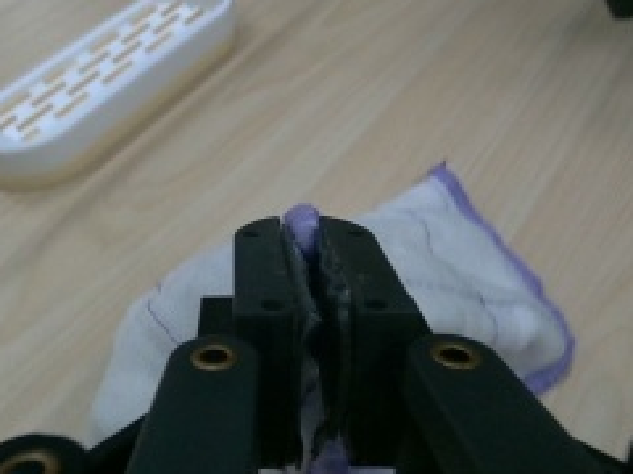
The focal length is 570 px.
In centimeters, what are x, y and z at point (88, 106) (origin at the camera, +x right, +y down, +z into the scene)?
(-10.2, -5.8, 24.4)

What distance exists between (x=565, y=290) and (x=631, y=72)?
0.481 ft

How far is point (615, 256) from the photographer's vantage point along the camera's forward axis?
0.228m

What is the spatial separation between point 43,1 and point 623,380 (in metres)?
0.375

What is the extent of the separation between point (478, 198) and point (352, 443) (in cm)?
17.9

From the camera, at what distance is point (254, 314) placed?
3.06 inches

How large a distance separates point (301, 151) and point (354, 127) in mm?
29

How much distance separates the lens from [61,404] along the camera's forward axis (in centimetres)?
18.5

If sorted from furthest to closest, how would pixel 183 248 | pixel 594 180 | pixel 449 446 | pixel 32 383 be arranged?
pixel 594 180 > pixel 183 248 > pixel 32 383 > pixel 449 446

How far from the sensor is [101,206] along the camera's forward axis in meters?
0.240

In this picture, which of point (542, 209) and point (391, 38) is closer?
point (542, 209)

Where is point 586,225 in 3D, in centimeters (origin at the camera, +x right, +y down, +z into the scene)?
(10.5, -0.5, 23.7)

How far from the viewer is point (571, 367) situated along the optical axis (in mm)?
199

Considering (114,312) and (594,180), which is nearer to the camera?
(114,312)

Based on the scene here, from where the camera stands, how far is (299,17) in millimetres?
335

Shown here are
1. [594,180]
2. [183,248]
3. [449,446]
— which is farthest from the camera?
[594,180]

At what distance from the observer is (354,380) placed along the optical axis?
0.080 metres

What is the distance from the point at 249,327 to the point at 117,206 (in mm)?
182

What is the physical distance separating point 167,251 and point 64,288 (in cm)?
4.2

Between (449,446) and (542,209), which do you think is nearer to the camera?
(449,446)

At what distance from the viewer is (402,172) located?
9.99 inches

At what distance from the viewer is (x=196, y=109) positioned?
11.10 inches

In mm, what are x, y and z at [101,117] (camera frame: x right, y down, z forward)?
(-98, -54, 250)
